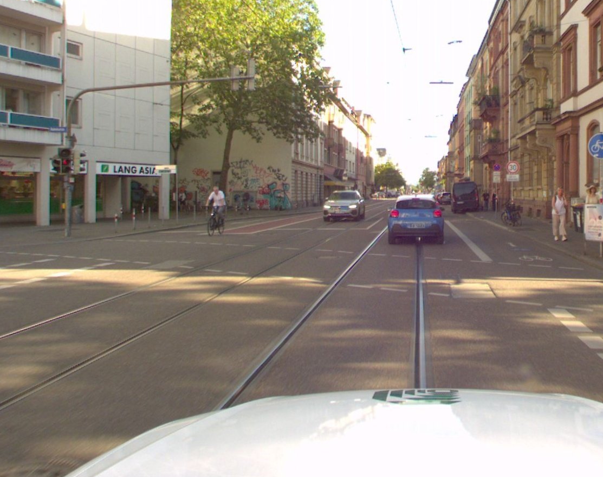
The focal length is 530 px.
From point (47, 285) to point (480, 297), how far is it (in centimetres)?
712

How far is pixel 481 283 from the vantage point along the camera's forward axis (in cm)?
858

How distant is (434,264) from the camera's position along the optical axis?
11146 mm

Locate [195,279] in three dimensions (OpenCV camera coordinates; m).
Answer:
(-1.74, 0.68, 9.99)

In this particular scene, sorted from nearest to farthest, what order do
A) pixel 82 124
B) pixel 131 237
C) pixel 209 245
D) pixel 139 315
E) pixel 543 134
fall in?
1. pixel 139 315
2. pixel 209 245
3. pixel 131 237
4. pixel 543 134
5. pixel 82 124

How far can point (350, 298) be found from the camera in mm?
7731

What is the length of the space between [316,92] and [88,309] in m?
34.0

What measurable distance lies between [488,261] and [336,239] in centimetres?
693

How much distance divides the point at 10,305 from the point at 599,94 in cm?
1834

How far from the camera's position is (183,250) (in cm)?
1520

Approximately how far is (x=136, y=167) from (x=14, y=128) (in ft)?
24.0

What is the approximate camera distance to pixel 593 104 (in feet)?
57.5

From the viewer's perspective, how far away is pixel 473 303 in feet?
23.4

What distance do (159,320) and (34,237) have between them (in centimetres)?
1624

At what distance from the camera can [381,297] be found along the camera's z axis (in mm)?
7780

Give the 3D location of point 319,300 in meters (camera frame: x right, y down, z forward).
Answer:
(0.35, 0.88, 7.77)

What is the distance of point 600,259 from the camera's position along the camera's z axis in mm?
10659

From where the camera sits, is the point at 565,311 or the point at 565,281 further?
the point at 565,281

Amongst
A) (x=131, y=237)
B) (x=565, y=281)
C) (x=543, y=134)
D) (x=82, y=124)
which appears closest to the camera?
(x=565, y=281)

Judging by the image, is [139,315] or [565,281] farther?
[565,281]

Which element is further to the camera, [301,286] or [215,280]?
[215,280]

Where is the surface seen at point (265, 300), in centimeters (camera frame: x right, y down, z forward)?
(-42, 84, 777)

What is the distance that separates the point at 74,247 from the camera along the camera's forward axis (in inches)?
677
